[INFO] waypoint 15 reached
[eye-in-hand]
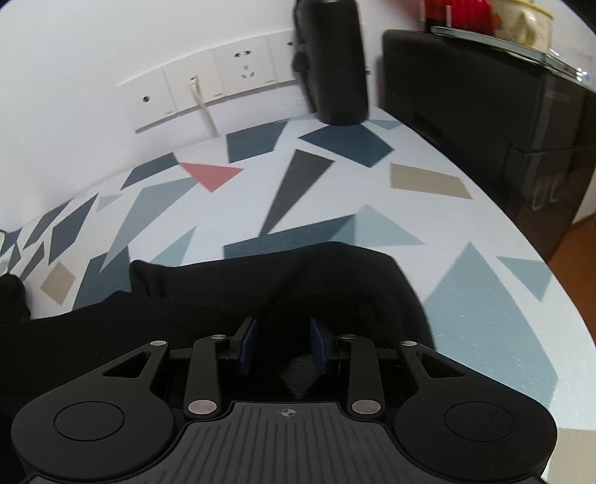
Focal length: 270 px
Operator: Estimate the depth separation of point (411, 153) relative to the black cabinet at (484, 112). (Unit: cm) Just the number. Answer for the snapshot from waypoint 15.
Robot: 8.8
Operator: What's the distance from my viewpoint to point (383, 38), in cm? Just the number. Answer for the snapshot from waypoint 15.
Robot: 32.0
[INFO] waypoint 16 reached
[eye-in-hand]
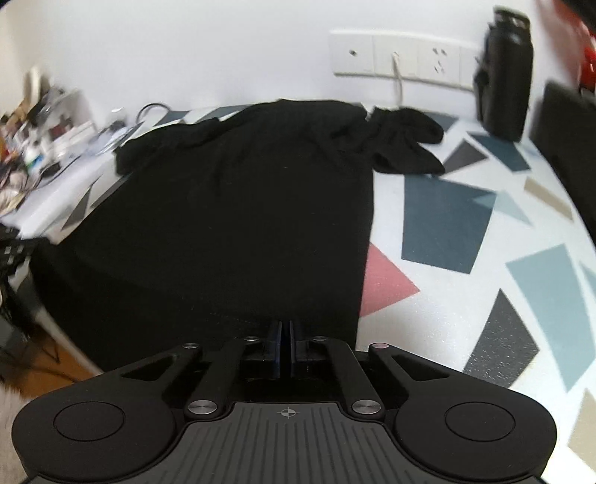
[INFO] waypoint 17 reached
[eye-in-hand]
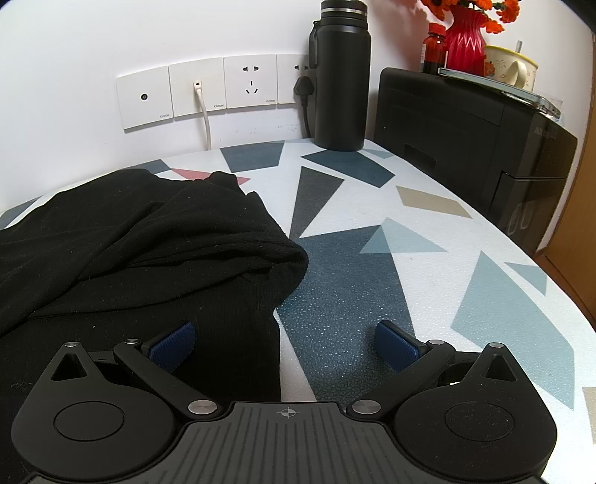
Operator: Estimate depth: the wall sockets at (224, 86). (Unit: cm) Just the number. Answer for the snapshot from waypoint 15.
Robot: 38.5
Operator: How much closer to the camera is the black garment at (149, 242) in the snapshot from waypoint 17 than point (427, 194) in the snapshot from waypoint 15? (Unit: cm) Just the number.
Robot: 5.7
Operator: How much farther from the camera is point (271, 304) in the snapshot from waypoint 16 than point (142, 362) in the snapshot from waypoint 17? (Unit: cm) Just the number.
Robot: 12.3
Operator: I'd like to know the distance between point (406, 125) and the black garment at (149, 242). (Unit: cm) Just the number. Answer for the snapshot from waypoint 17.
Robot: 41.4
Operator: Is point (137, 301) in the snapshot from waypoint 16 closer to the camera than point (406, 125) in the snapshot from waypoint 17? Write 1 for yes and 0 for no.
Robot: 1
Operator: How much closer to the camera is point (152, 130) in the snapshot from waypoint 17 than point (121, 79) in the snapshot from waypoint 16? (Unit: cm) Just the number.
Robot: 25.9
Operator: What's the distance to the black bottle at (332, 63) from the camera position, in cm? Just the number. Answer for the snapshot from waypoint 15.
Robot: 31.5
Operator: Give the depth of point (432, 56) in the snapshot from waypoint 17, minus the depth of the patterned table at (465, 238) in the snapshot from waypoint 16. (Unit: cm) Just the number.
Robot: 10.4
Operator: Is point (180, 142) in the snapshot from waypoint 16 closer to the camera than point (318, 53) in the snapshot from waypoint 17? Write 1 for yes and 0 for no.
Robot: 0
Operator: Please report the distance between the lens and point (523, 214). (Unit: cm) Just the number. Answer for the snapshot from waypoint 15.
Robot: 24.3
